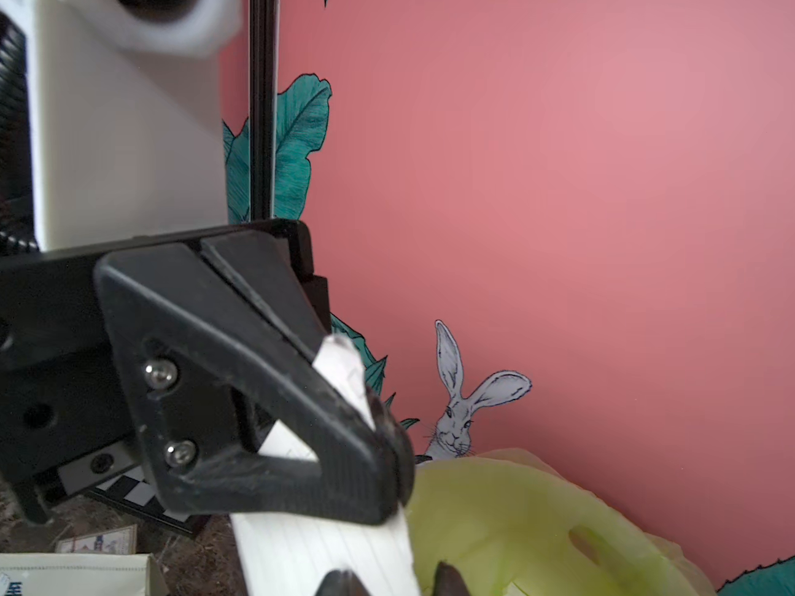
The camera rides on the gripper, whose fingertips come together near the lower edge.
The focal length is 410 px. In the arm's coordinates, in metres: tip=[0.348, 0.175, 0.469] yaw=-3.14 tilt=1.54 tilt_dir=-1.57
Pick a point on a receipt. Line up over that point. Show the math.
Receipt: at (311, 566)
Going straight down, the gripper lands at: (387, 587)
Offset right in the image ≈ -0.018 m
Offset up in the image ≈ 0.007 m
Image right, in the arm's axes = (cos(yaw), sin(yaw)) = (cos(-3.14), sin(-3.14)) = (-1.000, -0.002)
Image up, in the arm's axes = (-sin(yaw), cos(yaw)) = (0.002, -1.000)
Move = offset right · image right + offset up · image up = -0.018 · (-1.000, -0.002) + 0.007 · (0.002, -1.000) = (0.018, -0.007) m
Goal = tip + move = (0.348, 0.175) + (0.018, -0.007) = (0.366, 0.168) m
Length of the move = √(0.018² + (-0.007)²) = 0.019 m
Already lined up (within 0.02 m)? 0.019 < 0.02, so yes
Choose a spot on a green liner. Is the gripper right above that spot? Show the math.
Green liner: at (566, 548)
Going straight down, the gripper lands at: (387, 587)
Offset right in the image ≈ 0.207 m
Offset up in the image ≈ 0.196 m
Image right, in the arm's axes = (cos(yaw), sin(yaw)) = (cos(-3.14), sin(-3.14)) = (-1.000, -0.002)
Image up, in the arm's axes = (-sin(yaw), cos(yaw)) = (0.002, -1.000)
Move = offset right · image right + offset up · image up = 0.207 · (-1.000, -0.002) + 0.196 · (0.002, -1.000) = (-0.207, -0.196) m
Goal = tip + move = (0.348, 0.175) + (-0.207, -0.196) = (0.141, -0.021) m
Length of the move = √((-0.207)² + (-0.196)²) = 0.285 m
Lined up (within 0.02 m)? 0.285 ≥ 0.02, so no
